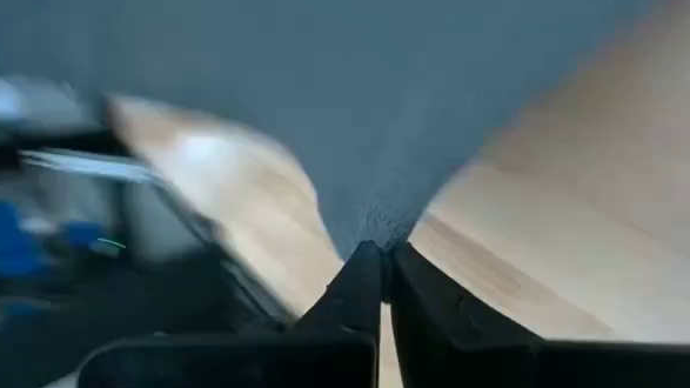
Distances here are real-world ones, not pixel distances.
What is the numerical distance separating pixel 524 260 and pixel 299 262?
0.201 metres

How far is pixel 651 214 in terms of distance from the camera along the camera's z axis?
0.146 metres

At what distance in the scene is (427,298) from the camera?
0.236 feet

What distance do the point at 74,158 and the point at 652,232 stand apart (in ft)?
2.044

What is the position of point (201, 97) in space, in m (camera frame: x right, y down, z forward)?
(-0.121, -0.082, 0.325)

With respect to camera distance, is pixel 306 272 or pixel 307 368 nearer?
pixel 307 368

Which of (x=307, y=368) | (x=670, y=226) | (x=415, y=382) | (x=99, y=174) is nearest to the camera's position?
(x=307, y=368)

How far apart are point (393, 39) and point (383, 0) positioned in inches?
0.80

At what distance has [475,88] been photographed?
0.180 meters

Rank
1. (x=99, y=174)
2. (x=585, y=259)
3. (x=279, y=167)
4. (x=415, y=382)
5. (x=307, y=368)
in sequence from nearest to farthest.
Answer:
(x=307, y=368) < (x=415, y=382) < (x=585, y=259) < (x=279, y=167) < (x=99, y=174)

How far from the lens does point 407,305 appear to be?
82 mm

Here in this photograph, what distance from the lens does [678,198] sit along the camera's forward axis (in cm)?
13.9

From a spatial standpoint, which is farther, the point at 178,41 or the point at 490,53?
the point at 178,41

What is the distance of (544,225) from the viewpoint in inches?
6.98

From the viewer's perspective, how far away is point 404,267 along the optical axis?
8.6 centimetres

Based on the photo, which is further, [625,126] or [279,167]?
[279,167]

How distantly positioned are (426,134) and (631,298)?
0.119 metres

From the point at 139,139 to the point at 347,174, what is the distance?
428mm

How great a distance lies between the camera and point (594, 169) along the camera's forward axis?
0.511 ft

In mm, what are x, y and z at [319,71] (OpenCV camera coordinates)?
(-16, -77, 240)

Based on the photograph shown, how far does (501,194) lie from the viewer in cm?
18.8

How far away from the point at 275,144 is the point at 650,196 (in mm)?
241

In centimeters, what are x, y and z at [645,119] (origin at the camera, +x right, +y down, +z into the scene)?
(11.3, -2.8, 13.9)
